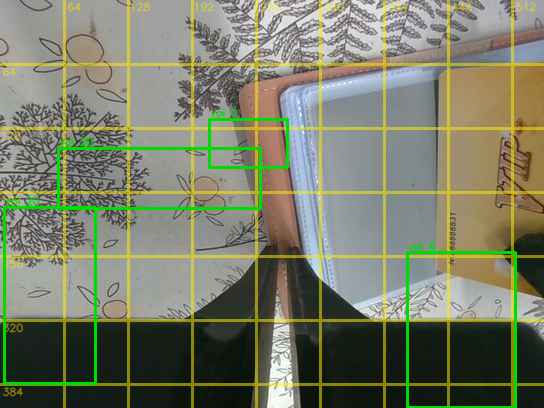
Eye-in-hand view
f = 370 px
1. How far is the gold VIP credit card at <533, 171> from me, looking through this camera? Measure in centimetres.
12.1 cm
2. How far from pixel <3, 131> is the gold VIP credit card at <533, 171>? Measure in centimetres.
17.9 cm
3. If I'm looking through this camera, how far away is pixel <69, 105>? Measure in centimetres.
12.5 cm
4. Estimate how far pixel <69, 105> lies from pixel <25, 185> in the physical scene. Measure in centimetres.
3.2 cm
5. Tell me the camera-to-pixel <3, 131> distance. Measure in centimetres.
12.3 cm
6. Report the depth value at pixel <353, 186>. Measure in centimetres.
14.5 cm
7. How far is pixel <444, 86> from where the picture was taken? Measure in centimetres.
13.4 cm
